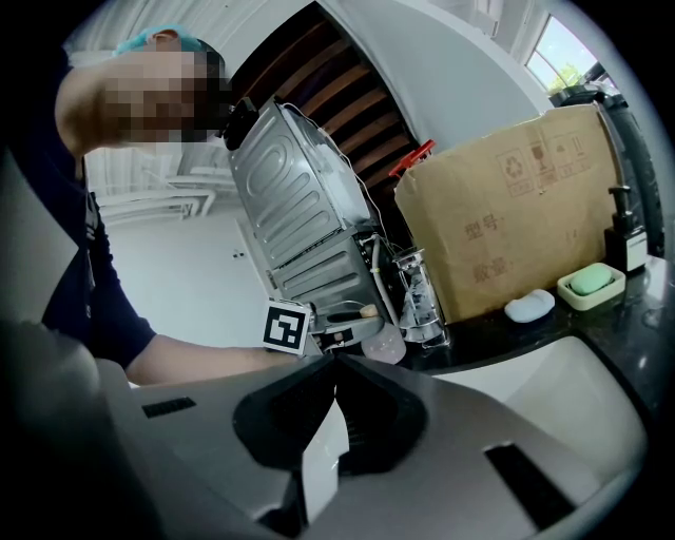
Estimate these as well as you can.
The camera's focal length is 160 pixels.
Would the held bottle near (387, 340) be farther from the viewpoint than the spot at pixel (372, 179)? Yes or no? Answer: no
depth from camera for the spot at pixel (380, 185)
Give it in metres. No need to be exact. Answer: 1.93
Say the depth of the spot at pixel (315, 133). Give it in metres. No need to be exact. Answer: 0.71
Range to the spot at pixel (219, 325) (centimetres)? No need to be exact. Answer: 156
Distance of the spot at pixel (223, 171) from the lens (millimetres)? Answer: 1423
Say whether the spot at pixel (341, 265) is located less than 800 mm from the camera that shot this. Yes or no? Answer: yes
